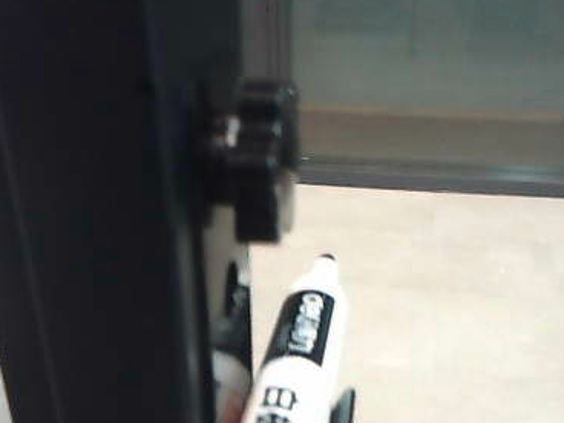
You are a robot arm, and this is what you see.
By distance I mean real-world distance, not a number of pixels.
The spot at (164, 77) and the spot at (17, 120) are 0.7 inches apart.
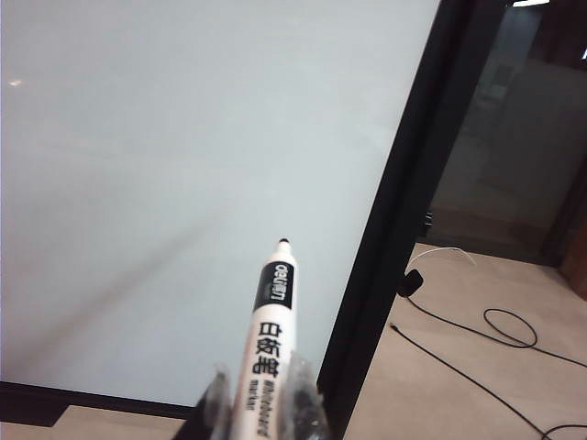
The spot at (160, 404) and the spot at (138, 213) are 7.3 inches apart.
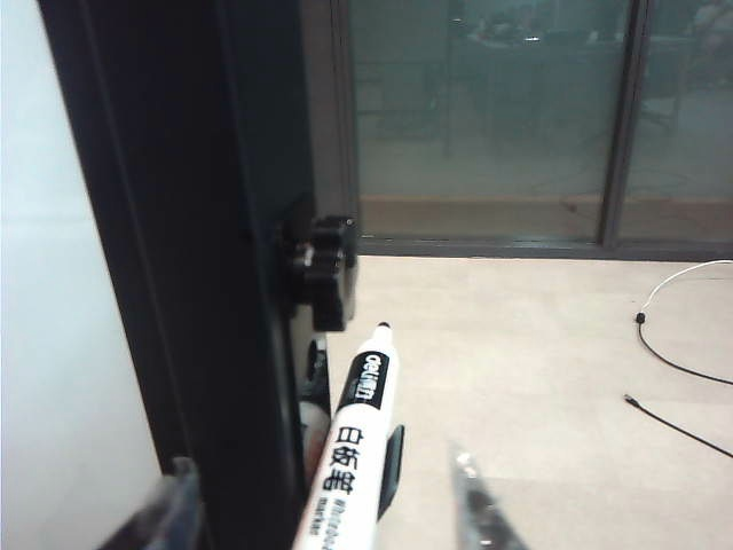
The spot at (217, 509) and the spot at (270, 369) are 1.6 inches apart.
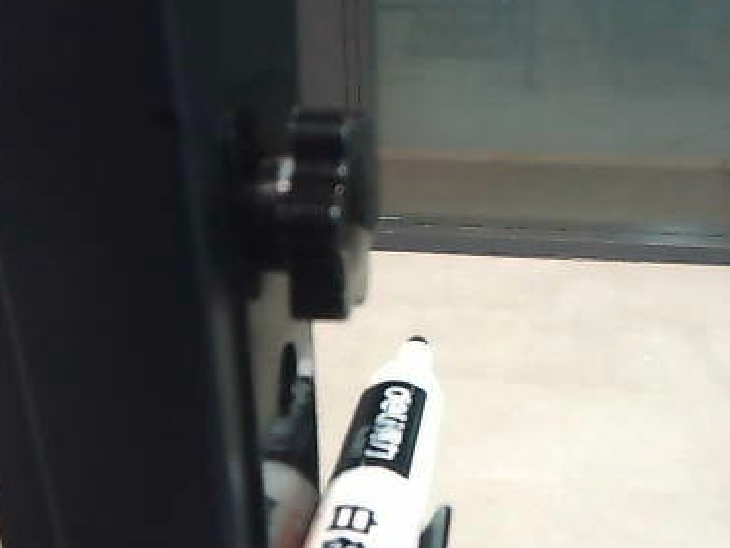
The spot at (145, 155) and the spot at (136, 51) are 0.4 inches apart.
